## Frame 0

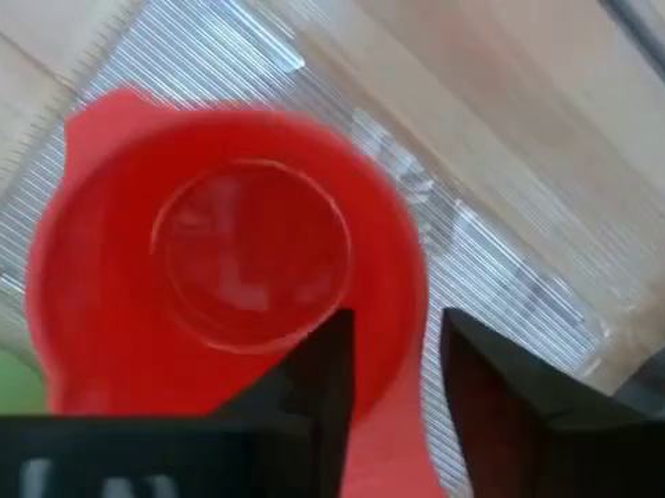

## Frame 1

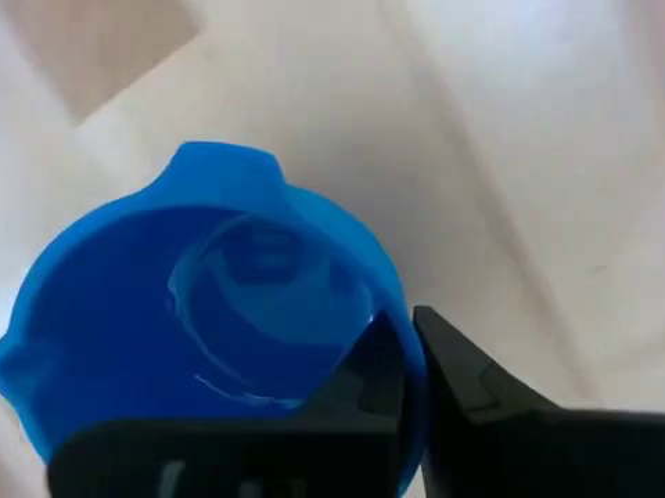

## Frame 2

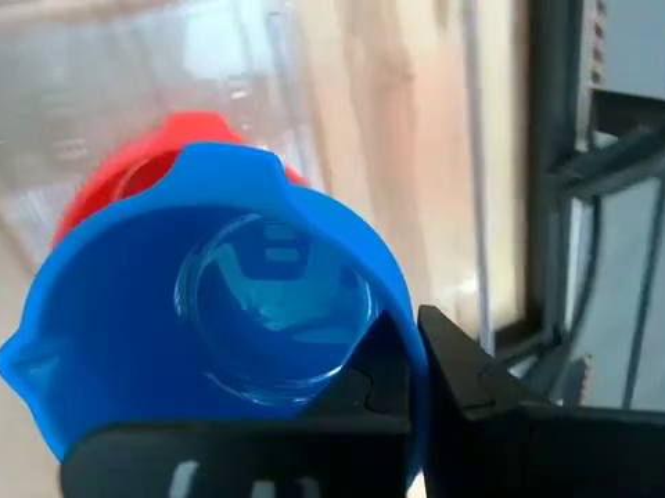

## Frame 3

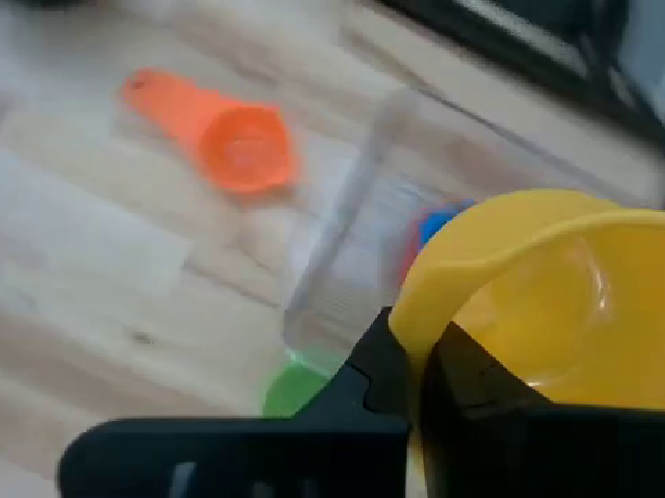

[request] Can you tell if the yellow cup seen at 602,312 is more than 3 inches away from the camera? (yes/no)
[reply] yes
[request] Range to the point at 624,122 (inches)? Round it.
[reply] 14
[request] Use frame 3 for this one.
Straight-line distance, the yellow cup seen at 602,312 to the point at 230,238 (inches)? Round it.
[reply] 10
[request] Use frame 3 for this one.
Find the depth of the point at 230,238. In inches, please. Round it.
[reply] 13
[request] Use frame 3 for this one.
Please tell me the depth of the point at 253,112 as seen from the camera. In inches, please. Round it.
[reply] 12
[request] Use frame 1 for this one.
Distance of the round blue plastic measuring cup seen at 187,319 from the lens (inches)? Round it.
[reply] 5
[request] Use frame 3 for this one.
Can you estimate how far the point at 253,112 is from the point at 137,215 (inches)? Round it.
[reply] 4
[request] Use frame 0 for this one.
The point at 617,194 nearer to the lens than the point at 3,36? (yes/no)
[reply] no
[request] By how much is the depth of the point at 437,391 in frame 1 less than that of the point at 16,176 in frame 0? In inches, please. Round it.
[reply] 3
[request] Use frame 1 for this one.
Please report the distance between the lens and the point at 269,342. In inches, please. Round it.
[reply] 5
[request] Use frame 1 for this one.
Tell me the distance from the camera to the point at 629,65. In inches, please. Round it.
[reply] 4
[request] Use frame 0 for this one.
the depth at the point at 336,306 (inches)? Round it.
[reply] 6
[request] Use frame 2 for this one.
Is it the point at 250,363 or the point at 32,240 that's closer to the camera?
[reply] point at 250,363
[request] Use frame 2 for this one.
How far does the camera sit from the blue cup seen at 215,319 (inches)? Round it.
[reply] 6
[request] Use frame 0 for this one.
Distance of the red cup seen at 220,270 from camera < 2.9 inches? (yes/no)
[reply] no
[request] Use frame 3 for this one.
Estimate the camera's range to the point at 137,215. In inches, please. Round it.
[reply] 13
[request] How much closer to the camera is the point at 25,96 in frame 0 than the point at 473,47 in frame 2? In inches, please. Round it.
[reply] 3
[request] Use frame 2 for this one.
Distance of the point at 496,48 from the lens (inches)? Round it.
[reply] 9
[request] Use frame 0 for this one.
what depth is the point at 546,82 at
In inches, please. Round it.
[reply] 6
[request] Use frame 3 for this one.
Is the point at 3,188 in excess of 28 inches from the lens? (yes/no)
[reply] no
